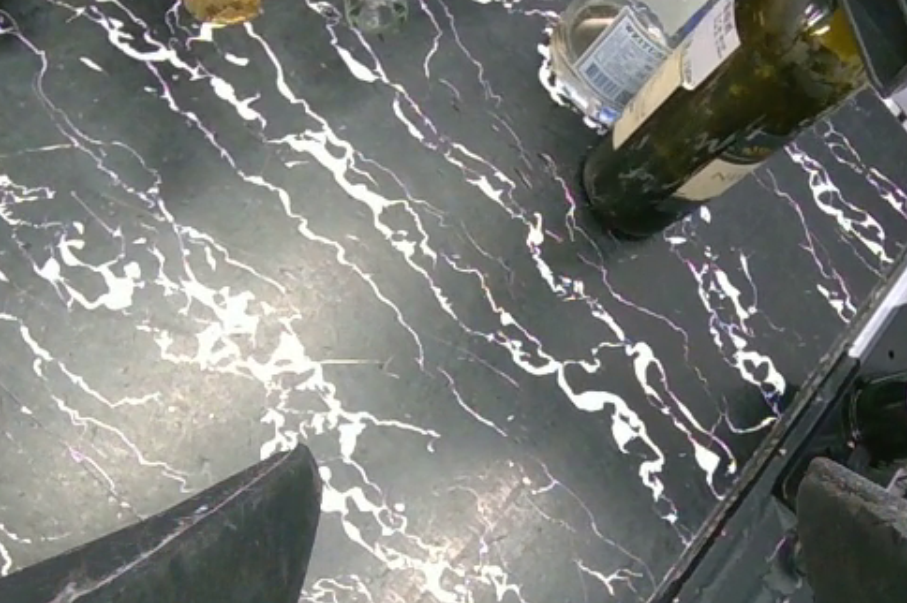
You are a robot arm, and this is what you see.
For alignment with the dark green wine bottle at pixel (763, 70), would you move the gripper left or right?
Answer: Right
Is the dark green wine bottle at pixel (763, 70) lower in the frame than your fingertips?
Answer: No
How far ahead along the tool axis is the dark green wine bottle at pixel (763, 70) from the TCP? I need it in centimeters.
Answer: 24.3 centimeters
